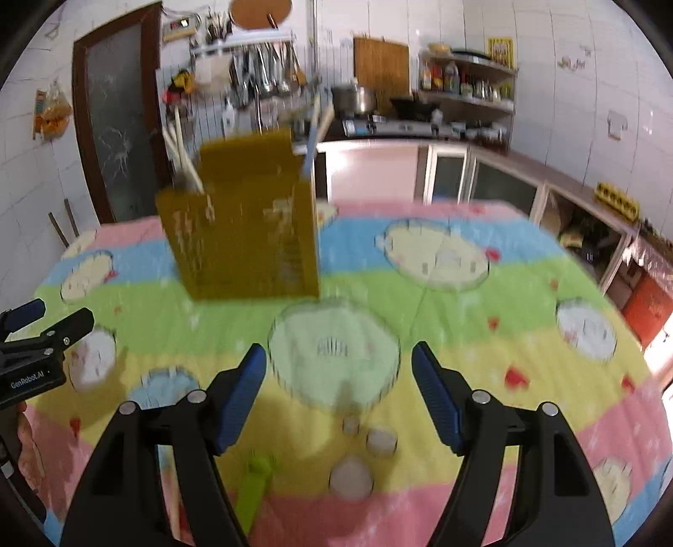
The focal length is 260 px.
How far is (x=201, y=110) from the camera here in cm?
110.9

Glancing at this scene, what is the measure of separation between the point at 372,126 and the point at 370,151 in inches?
5.21

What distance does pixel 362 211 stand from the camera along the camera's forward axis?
40.9 centimetres

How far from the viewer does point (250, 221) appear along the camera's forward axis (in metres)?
0.214

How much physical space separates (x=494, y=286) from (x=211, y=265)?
1.020ft

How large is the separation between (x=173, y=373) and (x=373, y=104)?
1.401 metres

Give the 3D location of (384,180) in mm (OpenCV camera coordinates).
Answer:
(249, -507, 1293)

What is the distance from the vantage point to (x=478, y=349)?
20.3 cm

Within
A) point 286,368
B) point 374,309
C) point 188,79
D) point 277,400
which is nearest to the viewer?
point 277,400

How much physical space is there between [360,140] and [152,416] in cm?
119.6

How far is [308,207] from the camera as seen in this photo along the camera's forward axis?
0.691 ft

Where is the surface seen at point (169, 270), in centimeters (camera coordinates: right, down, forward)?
(-23.4, -0.8, 30.8)

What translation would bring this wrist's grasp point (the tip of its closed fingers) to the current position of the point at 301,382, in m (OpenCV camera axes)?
(-0.030, 0.048, 0.064)

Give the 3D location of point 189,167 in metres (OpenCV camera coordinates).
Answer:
(-0.166, -0.121, 0.237)

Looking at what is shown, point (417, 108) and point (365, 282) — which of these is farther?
point (417, 108)

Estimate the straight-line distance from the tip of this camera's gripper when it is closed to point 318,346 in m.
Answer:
0.095

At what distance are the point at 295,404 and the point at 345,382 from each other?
1.71 inches

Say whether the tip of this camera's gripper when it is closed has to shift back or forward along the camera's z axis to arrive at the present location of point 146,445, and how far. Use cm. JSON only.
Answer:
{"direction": "back", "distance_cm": 7.8}

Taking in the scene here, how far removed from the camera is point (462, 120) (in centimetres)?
166.9

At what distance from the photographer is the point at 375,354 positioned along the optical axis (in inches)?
8.34

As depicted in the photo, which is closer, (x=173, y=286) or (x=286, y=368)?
(x=286, y=368)

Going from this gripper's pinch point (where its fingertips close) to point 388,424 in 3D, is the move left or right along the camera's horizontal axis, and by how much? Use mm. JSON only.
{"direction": "right", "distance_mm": 36}

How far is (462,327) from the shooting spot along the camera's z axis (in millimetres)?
226

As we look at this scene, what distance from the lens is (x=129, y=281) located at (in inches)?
11.45

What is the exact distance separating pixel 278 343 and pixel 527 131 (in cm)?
205.8

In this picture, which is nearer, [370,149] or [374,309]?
[374,309]

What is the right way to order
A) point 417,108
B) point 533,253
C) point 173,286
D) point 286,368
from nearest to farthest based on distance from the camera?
point 286,368 < point 173,286 < point 533,253 < point 417,108
